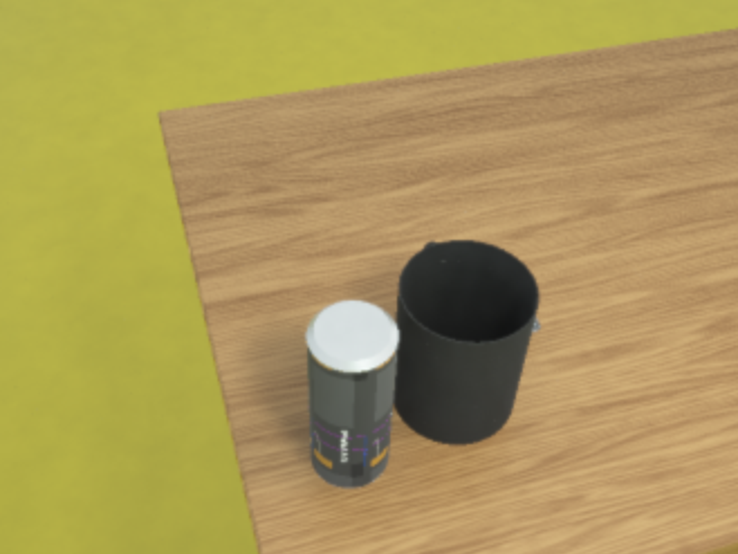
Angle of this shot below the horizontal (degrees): 47
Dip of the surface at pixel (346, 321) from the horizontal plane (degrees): 0
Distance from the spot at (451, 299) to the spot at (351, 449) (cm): 14.4
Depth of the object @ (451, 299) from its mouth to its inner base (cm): 10.4
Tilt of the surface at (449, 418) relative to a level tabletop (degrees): 90
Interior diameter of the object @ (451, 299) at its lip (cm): 8.8
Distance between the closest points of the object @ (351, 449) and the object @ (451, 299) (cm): 2.0
